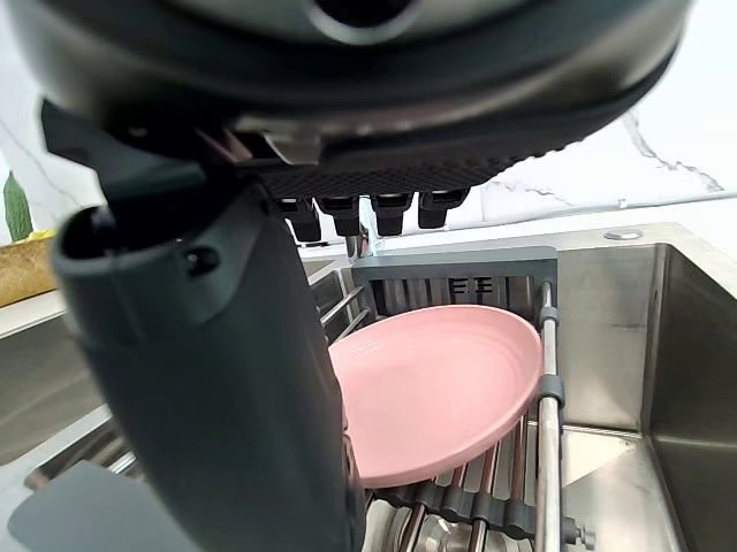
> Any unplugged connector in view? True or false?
false
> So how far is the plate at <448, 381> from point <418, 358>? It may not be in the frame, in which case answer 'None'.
4.2cm
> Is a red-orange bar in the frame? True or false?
false
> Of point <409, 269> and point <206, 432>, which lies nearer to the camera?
point <206, 432>
